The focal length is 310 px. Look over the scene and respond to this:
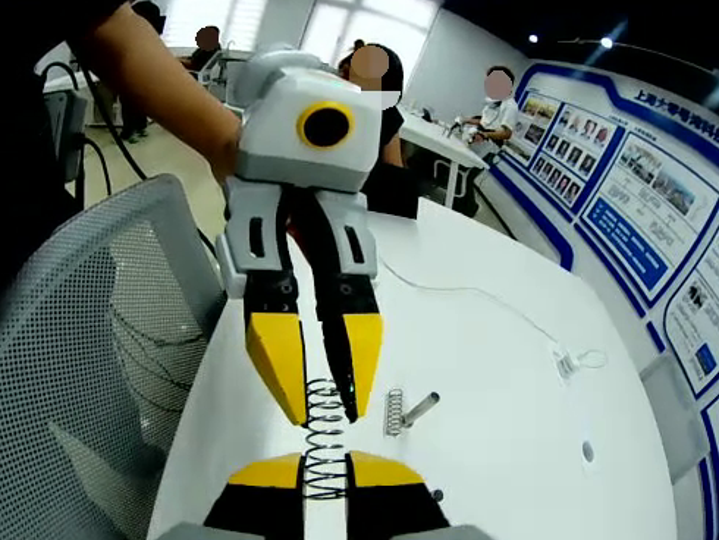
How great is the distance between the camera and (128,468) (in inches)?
7.24

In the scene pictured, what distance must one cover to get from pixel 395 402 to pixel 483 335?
23.5 centimetres

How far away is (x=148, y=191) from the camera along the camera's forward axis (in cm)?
22.3

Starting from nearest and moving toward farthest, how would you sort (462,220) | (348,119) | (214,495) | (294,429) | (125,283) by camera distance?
(348,119) < (214,495) < (125,283) < (294,429) < (462,220)

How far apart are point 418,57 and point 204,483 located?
15.901 ft

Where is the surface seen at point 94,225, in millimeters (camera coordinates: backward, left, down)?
(-175, 203, -44)

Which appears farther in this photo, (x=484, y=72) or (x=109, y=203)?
(x=484, y=72)

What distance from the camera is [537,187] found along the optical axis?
10.120ft

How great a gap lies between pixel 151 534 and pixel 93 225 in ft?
0.822

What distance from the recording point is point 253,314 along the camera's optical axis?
0.401ft

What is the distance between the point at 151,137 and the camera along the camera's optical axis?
2.504 m

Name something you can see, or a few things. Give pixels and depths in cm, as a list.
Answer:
- loose spring [395,410]: 29.9 cm

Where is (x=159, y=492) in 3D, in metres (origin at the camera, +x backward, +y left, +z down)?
(-0.159, 0.157, 0.173)

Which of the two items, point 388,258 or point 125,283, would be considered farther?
point 388,258

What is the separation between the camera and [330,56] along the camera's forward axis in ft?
11.967

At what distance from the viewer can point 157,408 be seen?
24.3 centimetres

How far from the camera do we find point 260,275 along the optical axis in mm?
135

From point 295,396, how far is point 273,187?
0.114m
